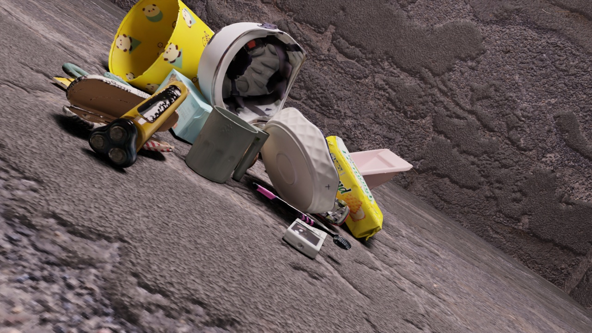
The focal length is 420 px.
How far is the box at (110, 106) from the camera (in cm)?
60.1
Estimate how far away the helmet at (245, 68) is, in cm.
91.8
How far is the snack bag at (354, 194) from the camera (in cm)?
93.8
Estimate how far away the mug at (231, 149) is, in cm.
71.7
